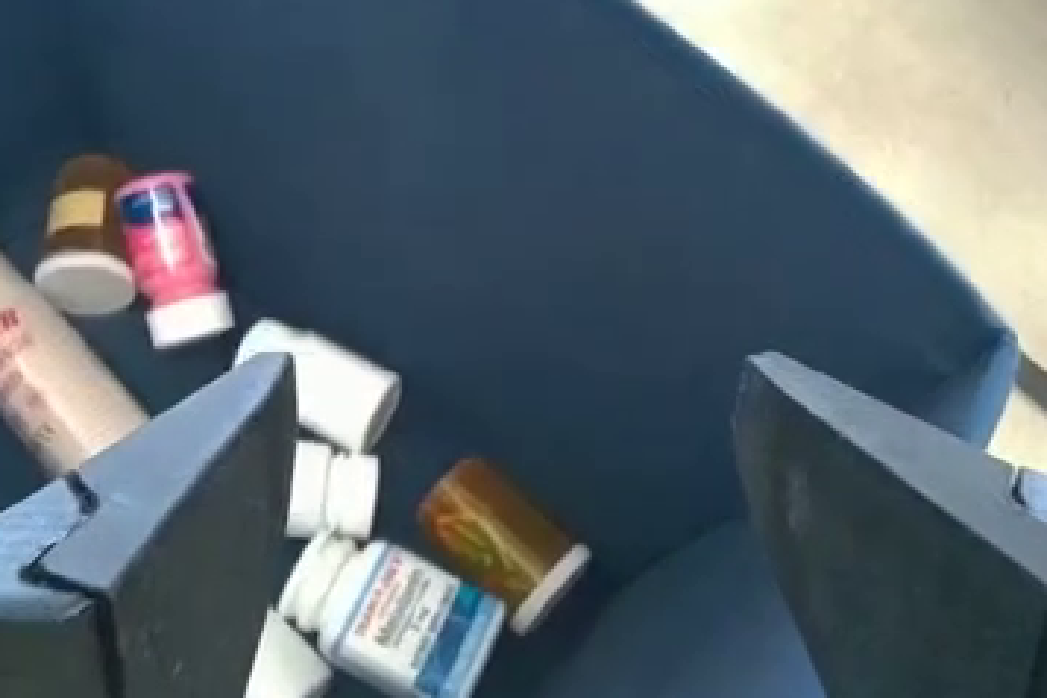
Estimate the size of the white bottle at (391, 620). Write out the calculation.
Actual span ≈ 8.1 cm
Endpoints: (295, 572), (481, 665)
Apparent span = √((481 - 295)² + (665 - 572)²) = 208 px
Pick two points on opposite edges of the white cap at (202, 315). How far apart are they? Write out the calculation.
Actual span ≈ 3.7 cm
Endpoints: (152, 331), (230, 307)
Apparent span = √((230 - 152)² + (331 - 307)²) = 82 px
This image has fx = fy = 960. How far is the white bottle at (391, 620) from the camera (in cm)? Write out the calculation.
Depth = focal length · actual span / apparent span = 960 · 8.1 / 208 = 37.4 cm
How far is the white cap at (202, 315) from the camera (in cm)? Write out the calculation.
Depth = focal length · actual span / apparent span = 960 · 3.7 / 82 = 43.3 cm
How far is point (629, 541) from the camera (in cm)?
38.7
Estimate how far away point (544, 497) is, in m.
0.416
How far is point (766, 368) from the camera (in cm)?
10.1
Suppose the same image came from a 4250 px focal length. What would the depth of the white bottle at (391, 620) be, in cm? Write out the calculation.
Depth = focal length · actual span / apparent span = 4250 · 8.1 / 208 = 165.5 cm
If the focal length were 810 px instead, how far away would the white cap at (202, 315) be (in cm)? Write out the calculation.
Depth = focal length · actual span / apparent span = 810 · 3.7 / 82 = 36.5 cm
